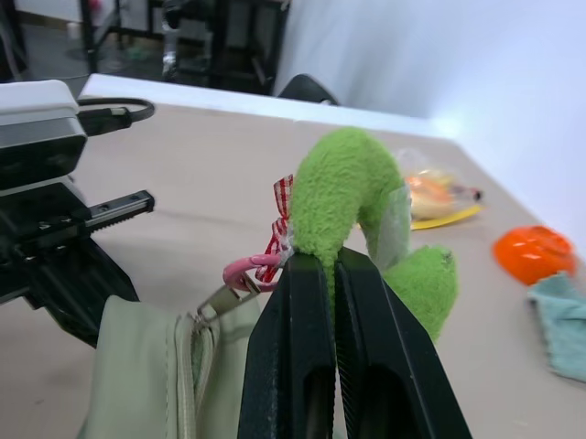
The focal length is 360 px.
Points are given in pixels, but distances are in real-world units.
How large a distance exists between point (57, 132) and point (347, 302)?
0.466ft

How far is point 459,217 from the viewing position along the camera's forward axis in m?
0.556

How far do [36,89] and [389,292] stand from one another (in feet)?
0.514

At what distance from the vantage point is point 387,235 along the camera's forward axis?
11.2 centimetres

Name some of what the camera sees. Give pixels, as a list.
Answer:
- red-and-white checked ribbon (280, 228)

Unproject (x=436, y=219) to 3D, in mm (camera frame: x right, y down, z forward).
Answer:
(221, 0, 539)

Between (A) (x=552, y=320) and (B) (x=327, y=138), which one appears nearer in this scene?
(B) (x=327, y=138)

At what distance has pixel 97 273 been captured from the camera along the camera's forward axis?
0.181 m

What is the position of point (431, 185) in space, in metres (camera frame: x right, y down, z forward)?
(0.218, -0.052, 0.550)

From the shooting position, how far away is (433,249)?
0.391 feet

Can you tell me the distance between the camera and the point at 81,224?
0.597 ft

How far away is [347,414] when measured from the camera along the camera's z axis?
7.1 cm

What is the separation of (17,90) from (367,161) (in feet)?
0.456

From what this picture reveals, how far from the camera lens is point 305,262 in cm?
8.3

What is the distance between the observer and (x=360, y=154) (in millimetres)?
100

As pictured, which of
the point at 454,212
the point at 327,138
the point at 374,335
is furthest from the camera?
the point at 454,212

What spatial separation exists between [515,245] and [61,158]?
53.2cm
